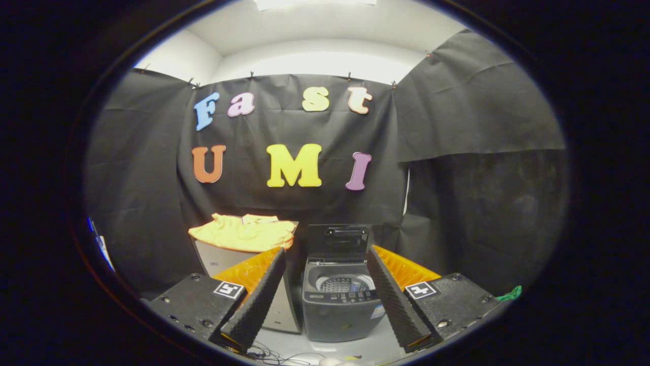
I need to know if point x=229, y=229 is closer than 800mm to the camera. (Y/N)
Answer:
Y
Does the camera see the box at x=218, y=256 from a shorter distance than point x=232, y=215? (Y/N)
Answer:
Y
Where along the depth axis is point x=264, y=208, counting from the camera (millimeters)? Just the number.
Answer:
1019
Tell me how far into the scene point x=395, y=95 sits, measured from the camera. Give it in millimeters. Just the number.
Answer:
1021
Looking at this photo, what's the depth of point x=406, y=114 (millimeters)? Just the number.
Answer:
927
